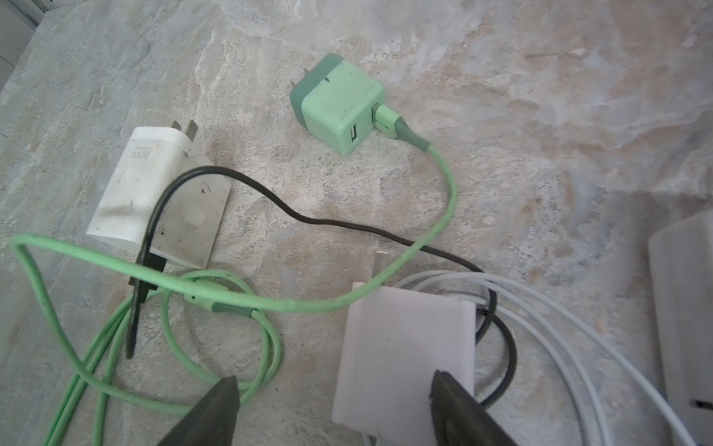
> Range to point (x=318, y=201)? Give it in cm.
About 16.6 cm.
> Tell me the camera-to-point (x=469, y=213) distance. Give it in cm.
About 15.4 cm.
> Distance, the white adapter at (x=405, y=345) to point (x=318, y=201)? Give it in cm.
About 9.4 cm.
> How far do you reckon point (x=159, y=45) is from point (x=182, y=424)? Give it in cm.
About 31.0 cm.
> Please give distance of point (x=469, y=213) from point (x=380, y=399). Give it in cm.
About 10.0 cm.
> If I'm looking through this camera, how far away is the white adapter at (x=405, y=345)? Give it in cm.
About 10.4 cm.
